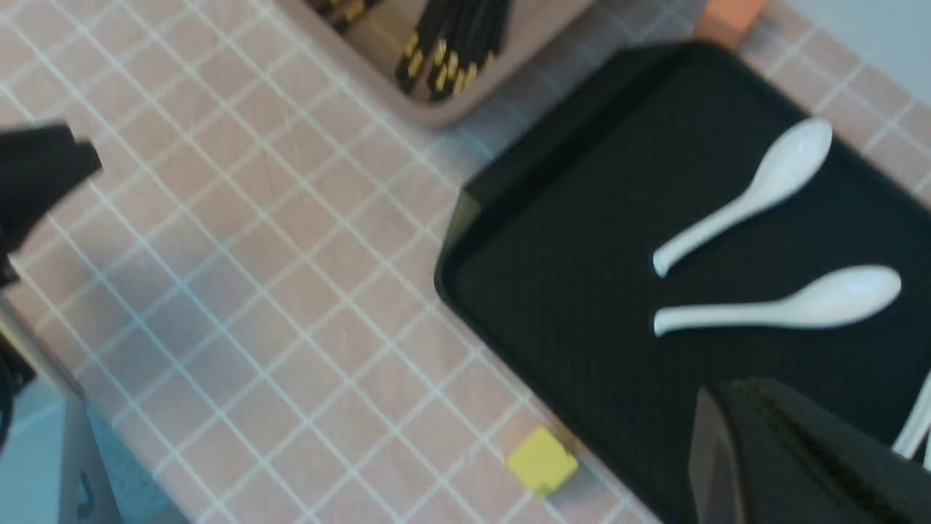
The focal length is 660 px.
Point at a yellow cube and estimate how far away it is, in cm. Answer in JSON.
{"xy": [542, 460], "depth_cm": 42.2}
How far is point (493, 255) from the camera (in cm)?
48.9
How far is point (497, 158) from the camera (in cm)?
48.6
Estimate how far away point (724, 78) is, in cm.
51.7
